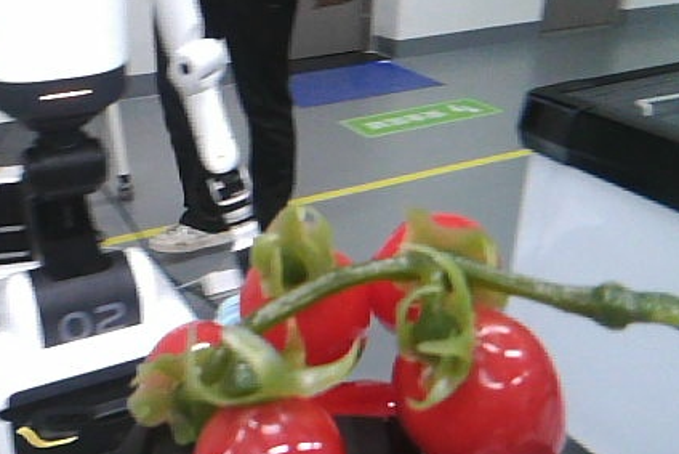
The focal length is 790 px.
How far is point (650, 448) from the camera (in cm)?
114.8
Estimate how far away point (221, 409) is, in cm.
9.9
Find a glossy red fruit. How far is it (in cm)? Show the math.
Pixel: (497, 435)
Opposite edges: (419, 447), (553, 368)
Size in the image = √((553 − 419)² + (447 − 368)²) = 156 px
True size ≈ 2.1 cm
Depth = focal length × true size / size in the image = 790 × 2.1 / 156 = 10.6 cm
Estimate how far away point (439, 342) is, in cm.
10.3
